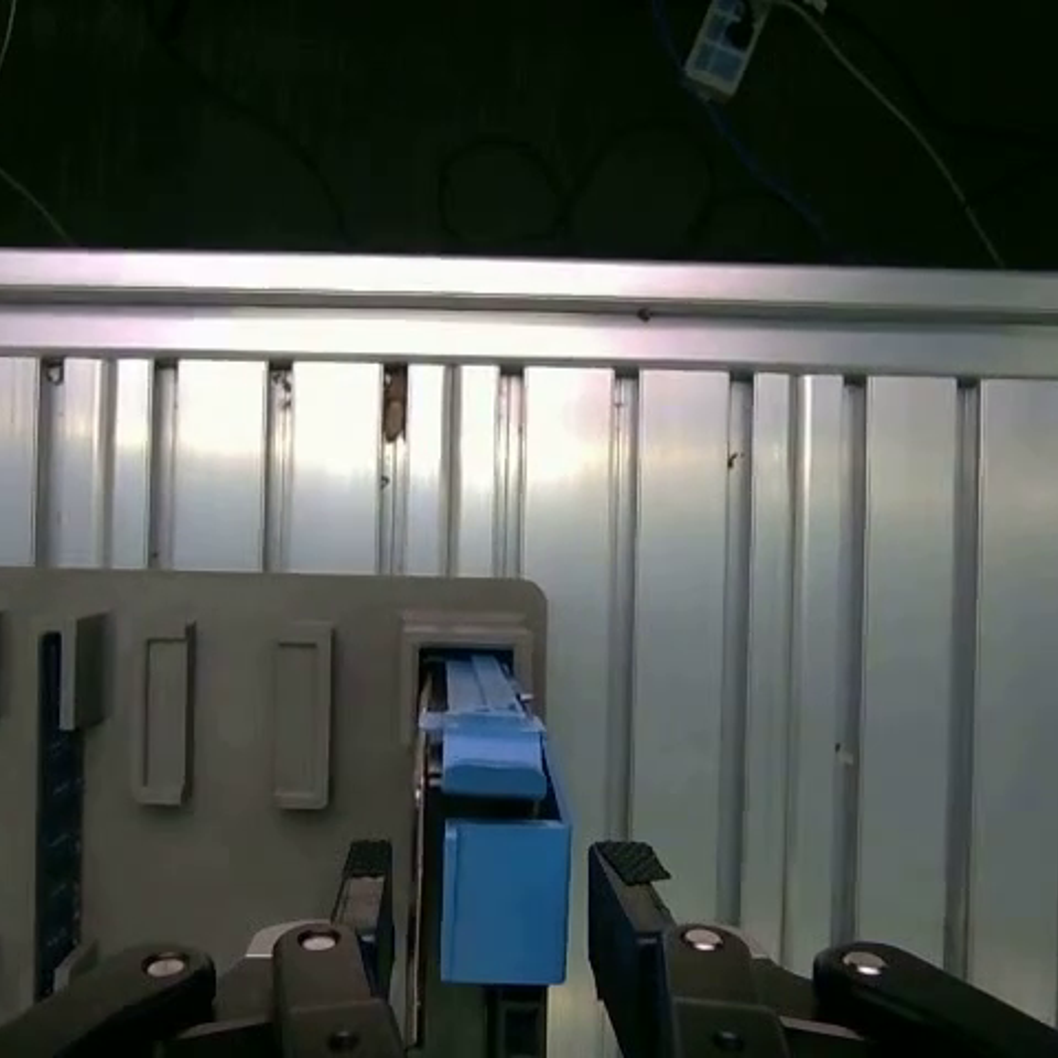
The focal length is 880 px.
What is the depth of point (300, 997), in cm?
9.5
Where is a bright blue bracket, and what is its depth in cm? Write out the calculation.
Location: (501, 865)
Edges: (445, 825), (568, 815)
Apparent size = sqrt((568 - 445)^2 + (825 - 815)^2) = 123 px
Actual size ≈ 2.1 cm
Depth = focal length * actual size / apparent size = 880 * 2.1 / 123 = 15.0 cm
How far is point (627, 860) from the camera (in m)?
0.145
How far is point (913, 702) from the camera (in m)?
0.303
